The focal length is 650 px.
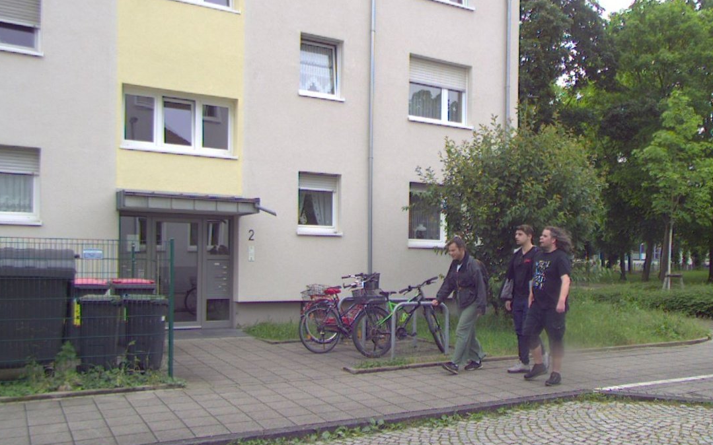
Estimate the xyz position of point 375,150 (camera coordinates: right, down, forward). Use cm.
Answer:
(42, -151, 1440)

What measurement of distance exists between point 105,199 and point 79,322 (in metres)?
5.08

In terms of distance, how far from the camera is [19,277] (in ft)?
22.2

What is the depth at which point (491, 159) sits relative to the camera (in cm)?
1142

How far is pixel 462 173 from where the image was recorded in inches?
464

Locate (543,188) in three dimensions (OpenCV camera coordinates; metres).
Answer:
(3.49, -0.61, 12.04)

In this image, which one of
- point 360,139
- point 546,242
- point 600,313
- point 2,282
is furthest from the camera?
point 360,139

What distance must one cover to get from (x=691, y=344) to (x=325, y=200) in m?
7.75

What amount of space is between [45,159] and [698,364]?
10.8 meters

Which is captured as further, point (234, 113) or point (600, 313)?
point (234, 113)

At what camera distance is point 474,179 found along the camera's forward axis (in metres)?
11.3

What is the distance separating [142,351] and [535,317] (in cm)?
457

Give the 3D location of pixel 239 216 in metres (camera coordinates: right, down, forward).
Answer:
(-2.27, -0.11, 12.87)

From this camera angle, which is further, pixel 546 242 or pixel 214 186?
pixel 214 186

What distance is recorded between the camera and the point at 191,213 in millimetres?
12768

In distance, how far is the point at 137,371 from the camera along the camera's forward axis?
720 cm

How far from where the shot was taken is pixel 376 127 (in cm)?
1441

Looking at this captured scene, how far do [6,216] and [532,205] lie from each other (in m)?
8.77

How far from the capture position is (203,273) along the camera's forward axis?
12.8 m

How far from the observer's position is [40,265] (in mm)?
6867

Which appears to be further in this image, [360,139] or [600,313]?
[360,139]

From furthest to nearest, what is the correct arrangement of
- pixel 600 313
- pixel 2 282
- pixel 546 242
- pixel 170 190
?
pixel 170 190
pixel 600 313
pixel 546 242
pixel 2 282

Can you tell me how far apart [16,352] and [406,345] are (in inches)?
210
